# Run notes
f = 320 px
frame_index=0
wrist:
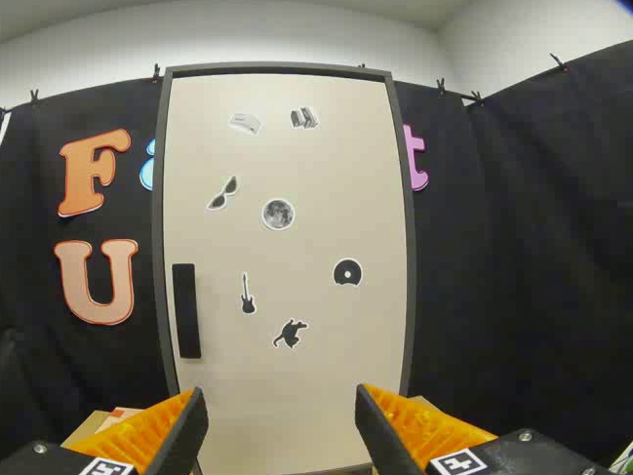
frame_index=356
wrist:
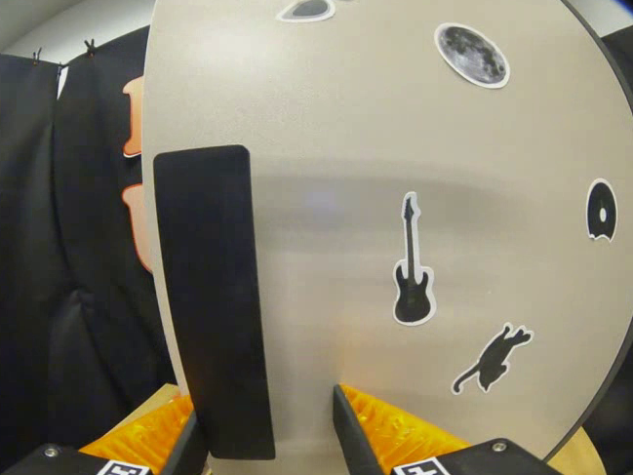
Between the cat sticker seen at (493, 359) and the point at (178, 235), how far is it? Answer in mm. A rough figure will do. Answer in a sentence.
The actual distance between the point at (178, 235) and the cat sticker seen at (493, 359) is close to 158 mm.
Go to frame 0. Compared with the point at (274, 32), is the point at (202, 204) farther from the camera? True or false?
false
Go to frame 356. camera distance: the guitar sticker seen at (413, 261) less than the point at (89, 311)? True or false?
true
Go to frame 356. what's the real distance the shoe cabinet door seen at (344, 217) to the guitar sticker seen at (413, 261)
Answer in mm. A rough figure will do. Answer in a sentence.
The 3D distance between the shoe cabinet door seen at (344, 217) and the guitar sticker seen at (413, 261) comes to 35 mm.
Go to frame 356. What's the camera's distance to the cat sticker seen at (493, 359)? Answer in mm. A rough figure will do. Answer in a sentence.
The cat sticker seen at (493, 359) has a depth from the camera of 134 mm.
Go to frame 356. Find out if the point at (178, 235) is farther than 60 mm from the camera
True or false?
true
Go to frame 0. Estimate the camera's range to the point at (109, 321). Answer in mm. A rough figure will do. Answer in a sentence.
The distance between the camera and the point at (109, 321) comes out to 811 mm.
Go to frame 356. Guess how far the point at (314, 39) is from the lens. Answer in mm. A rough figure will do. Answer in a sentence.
The camera is separated from the point at (314, 39) by 112 mm.
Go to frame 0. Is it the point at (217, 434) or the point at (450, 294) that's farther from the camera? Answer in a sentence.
Between the point at (450, 294) and the point at (217, 434), the one that lies farther from the camera is the point at (450, 294).
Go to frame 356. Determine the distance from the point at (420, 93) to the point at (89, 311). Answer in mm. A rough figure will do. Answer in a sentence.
The point at (89, 311) lies at a distance from the point at (420, 93) of about 1041 mm.
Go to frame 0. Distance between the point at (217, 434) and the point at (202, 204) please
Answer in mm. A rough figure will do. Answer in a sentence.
The point at (217, 434) and the point at (202, 204) are 394 mm apart.
